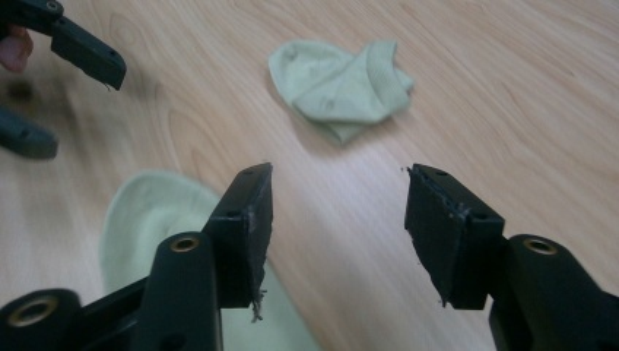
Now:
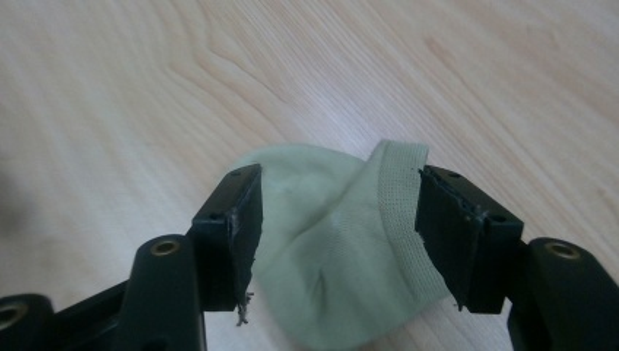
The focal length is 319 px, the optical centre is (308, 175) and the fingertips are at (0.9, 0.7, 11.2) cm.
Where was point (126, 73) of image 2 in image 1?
[207, 7]
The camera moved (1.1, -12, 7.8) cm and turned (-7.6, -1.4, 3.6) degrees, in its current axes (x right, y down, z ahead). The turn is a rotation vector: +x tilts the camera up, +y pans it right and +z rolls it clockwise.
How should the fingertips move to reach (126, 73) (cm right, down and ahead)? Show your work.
In image 1: (207, 7)
Lens distortion: small
Corrected for the turn = (207, 7) rotated by (7.6, 1.4, -3.6) degrees = (195, -42)
Parallax in y = -42 − 73 = -115 px
Pixels from centre = -42 − 175 = -217 px
Depth = (focal length × move down − pixels from centre × move ahead) / parallax = (319 × (-12) − (-217) × 7.8) / (-115) = (-3828 − (-1692.6)) / (-115) = -2135.4 / (-115) = 18.6 cm
Right of the camera ≈ -10.8 cm
Down from the camera ≈ -6.0 cm
Offset = (right, down, depth) − fingertips = (-10.8, -6.0, 18.6) − (0.9, 0.7, 11.2) = (-11.7, -6.7, 7.4) cm
Between the fingers? no
